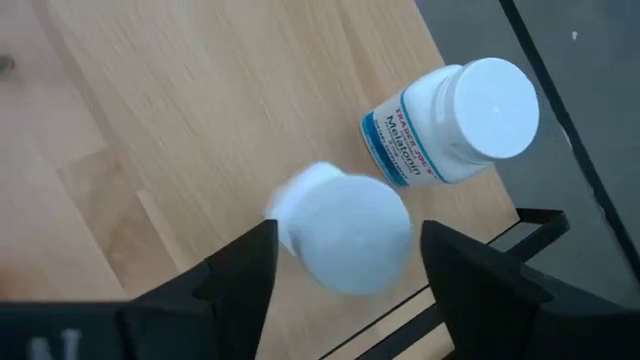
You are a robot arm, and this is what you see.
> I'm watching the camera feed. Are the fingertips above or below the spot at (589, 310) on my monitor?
above
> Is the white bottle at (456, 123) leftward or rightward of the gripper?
right
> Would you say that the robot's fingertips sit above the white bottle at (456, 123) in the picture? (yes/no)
no
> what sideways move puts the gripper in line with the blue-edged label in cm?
2.8 cm to the right
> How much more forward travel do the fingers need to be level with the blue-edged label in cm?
6.4 cm
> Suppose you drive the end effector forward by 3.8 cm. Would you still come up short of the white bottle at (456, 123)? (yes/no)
no
